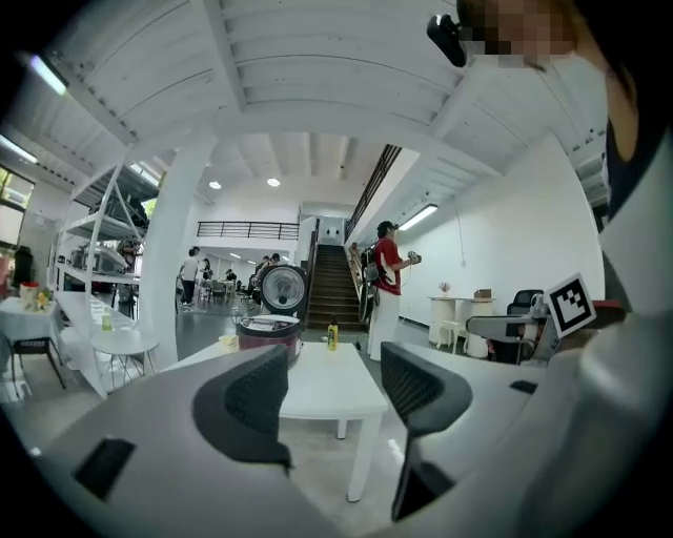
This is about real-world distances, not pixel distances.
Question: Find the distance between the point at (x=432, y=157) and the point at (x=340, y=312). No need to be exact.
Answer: 3.2 m

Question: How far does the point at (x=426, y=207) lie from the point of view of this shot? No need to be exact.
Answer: 2.4 m

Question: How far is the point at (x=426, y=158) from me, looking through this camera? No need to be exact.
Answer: 1.5 m

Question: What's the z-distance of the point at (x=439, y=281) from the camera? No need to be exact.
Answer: 2.9 m

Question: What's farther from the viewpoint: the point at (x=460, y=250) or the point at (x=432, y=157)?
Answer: the point at (x=460, y=250)

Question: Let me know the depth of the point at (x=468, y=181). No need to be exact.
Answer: 2.0 m

